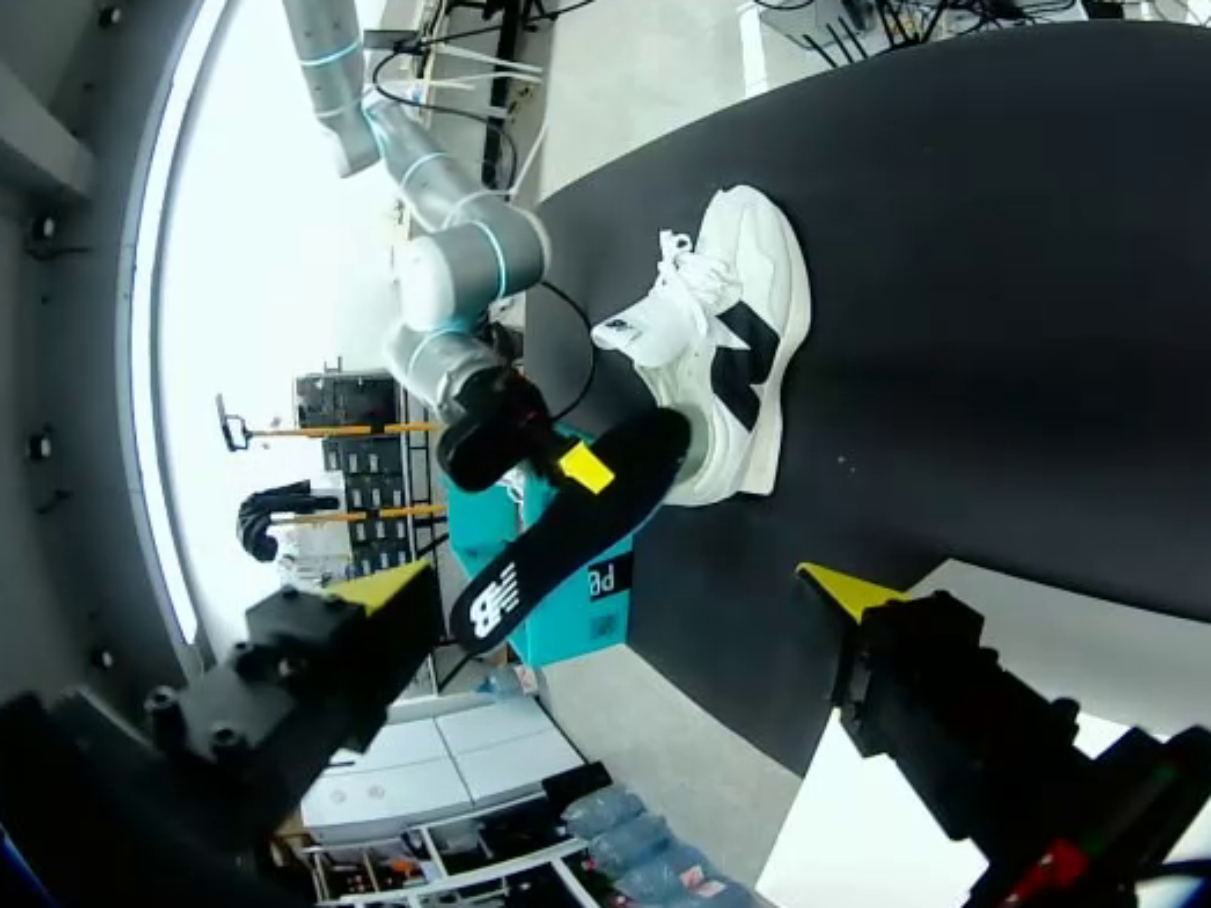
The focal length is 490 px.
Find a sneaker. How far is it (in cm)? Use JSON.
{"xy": [718, 330], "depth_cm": 39.0}
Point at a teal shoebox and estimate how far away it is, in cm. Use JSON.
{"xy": [580, 619], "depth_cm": 60.9}
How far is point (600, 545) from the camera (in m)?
0.35
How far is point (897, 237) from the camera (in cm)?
31.3
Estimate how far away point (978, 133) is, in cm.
23.6
